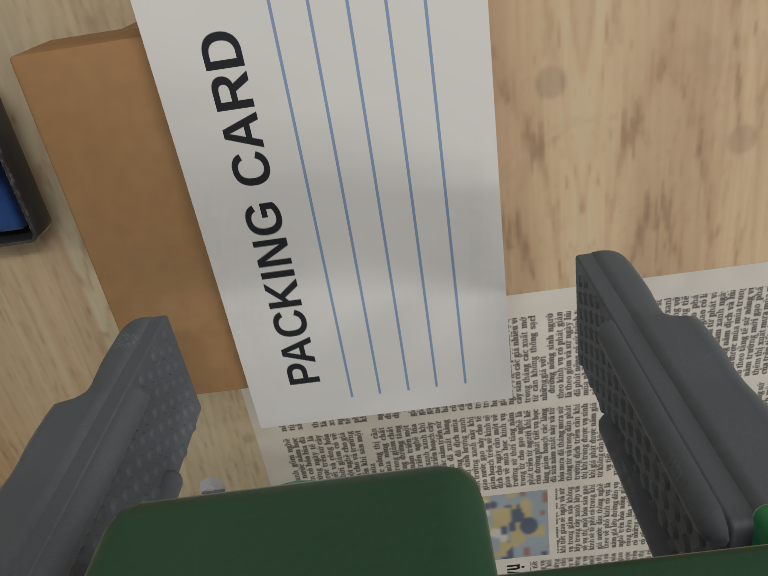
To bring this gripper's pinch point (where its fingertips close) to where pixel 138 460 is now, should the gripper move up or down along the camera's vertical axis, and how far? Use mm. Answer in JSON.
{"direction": "down", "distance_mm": 22}

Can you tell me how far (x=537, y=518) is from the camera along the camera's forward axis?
35.9cm

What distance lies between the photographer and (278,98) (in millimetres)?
156

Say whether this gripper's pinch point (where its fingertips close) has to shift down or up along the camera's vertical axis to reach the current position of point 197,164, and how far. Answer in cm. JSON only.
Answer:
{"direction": "up", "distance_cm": 4.1}

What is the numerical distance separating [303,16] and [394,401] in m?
0.11

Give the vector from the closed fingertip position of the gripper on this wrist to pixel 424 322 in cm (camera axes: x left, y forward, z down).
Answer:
(-1.3, 2.9, -0.2)

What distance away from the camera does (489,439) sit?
33.1cm

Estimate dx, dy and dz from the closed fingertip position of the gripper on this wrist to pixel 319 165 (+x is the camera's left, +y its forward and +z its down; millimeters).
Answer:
(14, 6, -41)

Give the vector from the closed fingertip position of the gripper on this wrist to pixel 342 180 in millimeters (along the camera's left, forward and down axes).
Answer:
(9, 8, -37)

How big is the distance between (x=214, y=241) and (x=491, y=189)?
0.234 ft

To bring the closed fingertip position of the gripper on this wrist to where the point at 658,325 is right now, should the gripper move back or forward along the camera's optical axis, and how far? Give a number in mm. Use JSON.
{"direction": "back", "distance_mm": 39}

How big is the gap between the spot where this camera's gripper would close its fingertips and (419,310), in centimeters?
2.9

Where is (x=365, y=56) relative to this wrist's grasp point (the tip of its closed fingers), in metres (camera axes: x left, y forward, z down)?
(0.002, -0.007, -0.063)

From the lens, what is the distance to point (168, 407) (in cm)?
14.6

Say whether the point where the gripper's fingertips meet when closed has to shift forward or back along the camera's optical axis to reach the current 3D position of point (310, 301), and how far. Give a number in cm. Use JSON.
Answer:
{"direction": "forward", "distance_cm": 2.5}

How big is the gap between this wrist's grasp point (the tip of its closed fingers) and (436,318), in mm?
32

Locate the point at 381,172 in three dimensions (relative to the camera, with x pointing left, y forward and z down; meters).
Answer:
(0.001, 0.165, -0.028)

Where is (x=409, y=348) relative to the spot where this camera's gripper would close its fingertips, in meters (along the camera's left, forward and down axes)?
(-0.009, 0.033, 0.006)

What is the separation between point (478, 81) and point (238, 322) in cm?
8.9

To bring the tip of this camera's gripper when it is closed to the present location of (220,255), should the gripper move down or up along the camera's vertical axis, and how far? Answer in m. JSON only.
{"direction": "up", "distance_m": 0.020}
